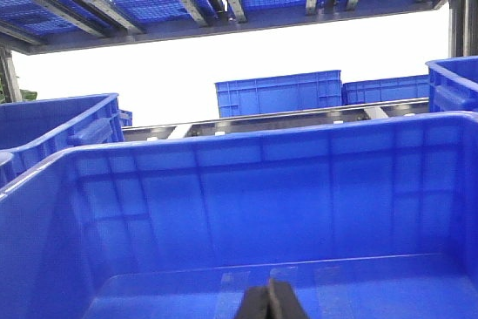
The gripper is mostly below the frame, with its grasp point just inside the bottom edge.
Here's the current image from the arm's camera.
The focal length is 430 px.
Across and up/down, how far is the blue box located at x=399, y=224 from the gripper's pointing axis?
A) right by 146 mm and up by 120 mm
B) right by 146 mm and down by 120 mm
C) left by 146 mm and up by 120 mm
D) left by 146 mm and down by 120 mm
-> B)
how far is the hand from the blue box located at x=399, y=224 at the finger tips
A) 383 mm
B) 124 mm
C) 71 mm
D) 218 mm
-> A)
